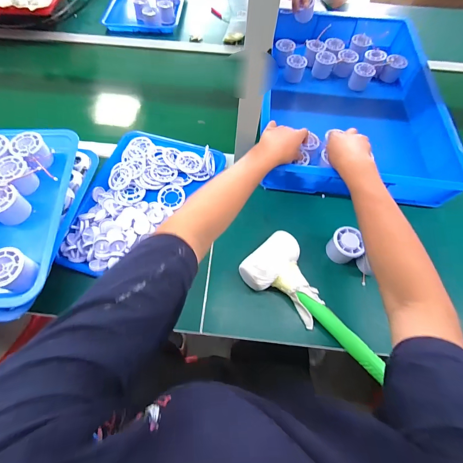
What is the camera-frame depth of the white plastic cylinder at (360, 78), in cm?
78.1
